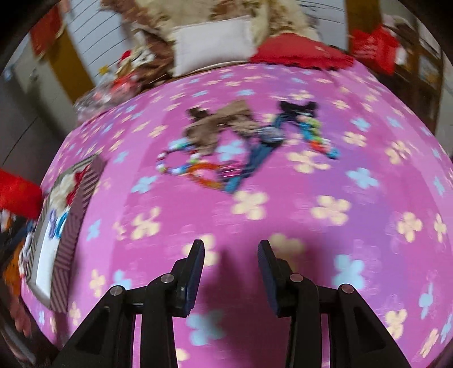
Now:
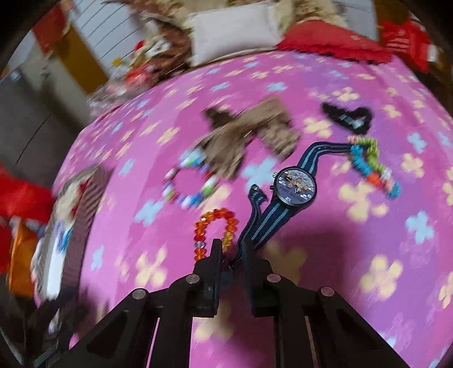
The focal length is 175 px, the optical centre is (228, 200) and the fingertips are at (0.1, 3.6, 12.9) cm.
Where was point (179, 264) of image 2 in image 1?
[171, 215]
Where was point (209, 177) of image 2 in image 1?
[193, 154]
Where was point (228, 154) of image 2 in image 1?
[207, 139]
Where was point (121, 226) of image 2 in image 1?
[117, 199]
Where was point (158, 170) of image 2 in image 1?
[150, 155]
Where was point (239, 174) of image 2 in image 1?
[215, 151]
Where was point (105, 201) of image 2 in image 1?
[101, 185]
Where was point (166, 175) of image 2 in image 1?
[158, 156]
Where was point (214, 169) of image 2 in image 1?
[197, 149]
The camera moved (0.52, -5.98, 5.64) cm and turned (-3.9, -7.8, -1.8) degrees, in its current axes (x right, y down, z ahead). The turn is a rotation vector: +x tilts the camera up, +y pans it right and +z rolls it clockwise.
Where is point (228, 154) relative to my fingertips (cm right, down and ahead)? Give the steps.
In image 1: (207, 139)
Lens distortion: too large to triangulate
Depth ≈ 18.2 cm
Right of the camera ≈ 0.0 cm
Down from the camera ≈ -5.0 cm
From the fingertips = (right, down, depth) − fingertips = (0.0, -5.0, 18.2) − (0.1, 3.6, 12.9) = (-0.1, -8.6, 5.3) cm
Between the fingers? no
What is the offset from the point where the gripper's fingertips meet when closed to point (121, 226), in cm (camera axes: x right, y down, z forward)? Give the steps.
In image 1: (117, 199)
Lens distortion: too large to triangulate
Depth ≈ 20.7 cm
Right of the camera ≈ -14.8 cm
Down from the camera ≈ 3.5 cm
From the fingertips = (right, down, depth) − fingertips = (-14.8, 3.5, 20.7) − (0.1, 3.6, 12.9) = (-14.9, -0.1, 7.8) cm
Between the fingers? no
